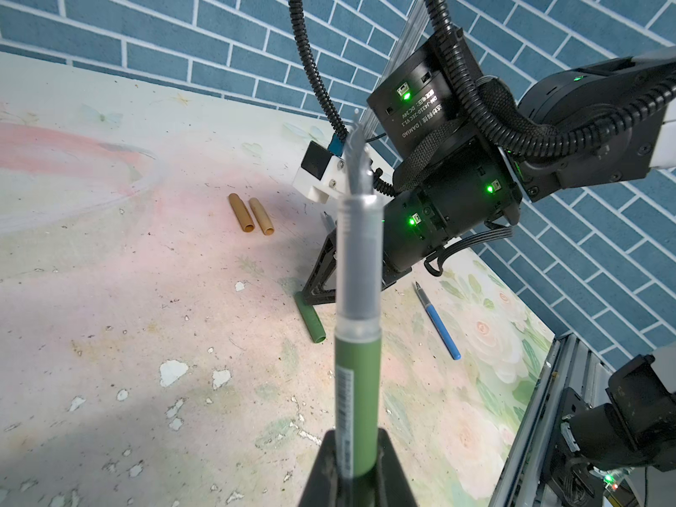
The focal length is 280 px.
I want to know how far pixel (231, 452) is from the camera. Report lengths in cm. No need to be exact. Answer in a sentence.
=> In camera coordinates, pixel (231, 452) has a depth of 20 cm.
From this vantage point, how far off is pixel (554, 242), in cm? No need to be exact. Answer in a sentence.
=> Relative to the camera, pixel (554, 242) sits at a depth of 60 cm.
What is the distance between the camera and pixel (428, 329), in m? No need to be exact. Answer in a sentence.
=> Looking through the camera, pixel (428, 329) is about 0.39 m away.
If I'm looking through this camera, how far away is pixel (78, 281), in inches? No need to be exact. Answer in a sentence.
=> In camera coordinates, pixel (78, 281) has a depth of 10 in.
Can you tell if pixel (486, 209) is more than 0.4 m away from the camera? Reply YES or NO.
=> NO
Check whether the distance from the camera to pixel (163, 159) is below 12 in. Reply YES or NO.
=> NO
